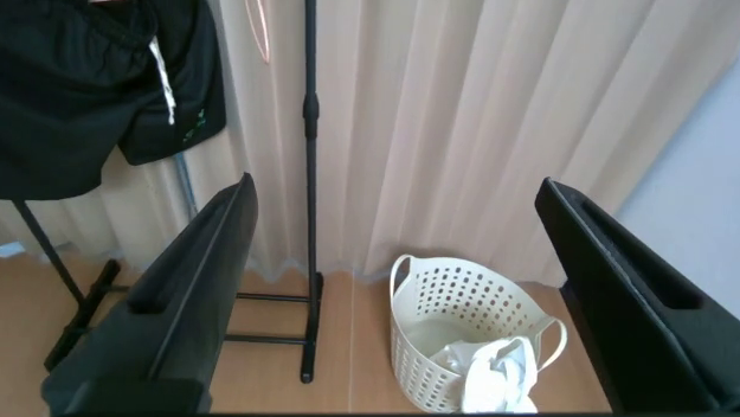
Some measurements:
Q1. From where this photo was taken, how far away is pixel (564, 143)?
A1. Pixel (564, 143) is at a depth of 108.5cm.

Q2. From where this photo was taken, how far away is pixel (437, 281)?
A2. Pixel (437, 281) is at a depth of 122.1cm.

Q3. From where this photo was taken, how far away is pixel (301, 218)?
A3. Pixel (301, 218) is at a depth of 130.4cm.

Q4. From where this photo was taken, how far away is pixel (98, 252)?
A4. Pixel (98, 252) is at a depth of 137.9cm.

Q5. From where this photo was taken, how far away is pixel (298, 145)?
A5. Pixel (298, 145) is at a depth of 110.6cm.

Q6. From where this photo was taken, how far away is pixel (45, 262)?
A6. Pixel (45, 262) is at a depth of 139.1cm.

